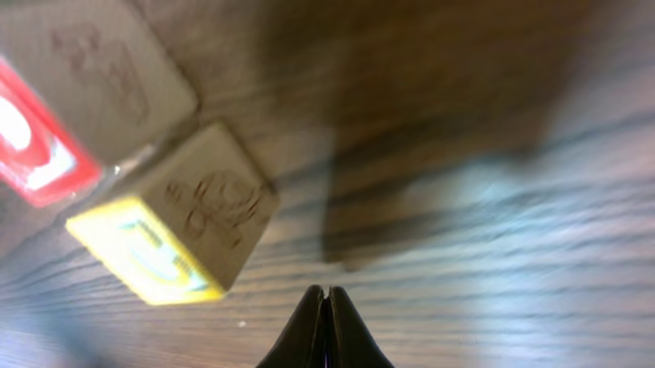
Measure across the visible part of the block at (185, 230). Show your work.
Real span ≈ 4.3 cm
Endpoints: (119, 276), (262, 178)
Apparent span = √((262 − 119)² + (276 − 178)²) = 173 px
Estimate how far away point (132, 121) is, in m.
0.066
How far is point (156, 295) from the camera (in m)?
0.085
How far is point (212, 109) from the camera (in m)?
0.082
